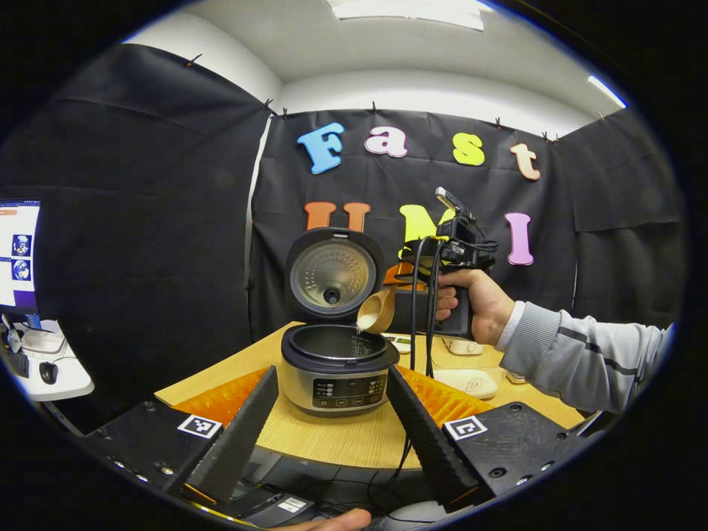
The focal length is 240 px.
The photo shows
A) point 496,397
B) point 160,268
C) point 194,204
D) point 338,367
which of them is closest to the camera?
point 338,367

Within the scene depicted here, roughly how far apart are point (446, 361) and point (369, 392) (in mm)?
418

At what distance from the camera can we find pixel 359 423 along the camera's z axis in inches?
13.69

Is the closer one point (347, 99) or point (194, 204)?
point (194, 204)

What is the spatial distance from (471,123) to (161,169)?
1.59 metres

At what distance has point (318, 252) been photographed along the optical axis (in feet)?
1.65

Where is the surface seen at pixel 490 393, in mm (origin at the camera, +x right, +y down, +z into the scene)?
(317, 327, 395)

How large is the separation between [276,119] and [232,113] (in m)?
0.34

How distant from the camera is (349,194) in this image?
1111 millimetres

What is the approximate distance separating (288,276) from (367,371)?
283 mm

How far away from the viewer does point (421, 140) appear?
1067 millimetres

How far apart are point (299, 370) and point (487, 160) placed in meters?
1.34

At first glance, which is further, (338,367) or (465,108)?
(465,108)

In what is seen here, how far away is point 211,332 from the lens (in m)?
0.95

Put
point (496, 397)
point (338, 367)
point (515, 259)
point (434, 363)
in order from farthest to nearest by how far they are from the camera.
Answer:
point (515, 259), point (434, 363), point (496, 397), point (338, 367)

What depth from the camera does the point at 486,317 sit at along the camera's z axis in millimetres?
254

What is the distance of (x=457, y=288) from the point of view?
29.0 centimetres

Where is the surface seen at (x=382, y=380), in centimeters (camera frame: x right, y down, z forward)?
(5.2, 22.5, 36.3)

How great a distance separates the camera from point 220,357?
979 millimetres

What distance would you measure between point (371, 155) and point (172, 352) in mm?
1464

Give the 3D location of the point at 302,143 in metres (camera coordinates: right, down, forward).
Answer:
(-0.284, -0.783, 1.141)

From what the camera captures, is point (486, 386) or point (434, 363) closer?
point (486, 386)

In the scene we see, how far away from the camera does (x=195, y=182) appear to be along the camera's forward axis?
807 millimetres
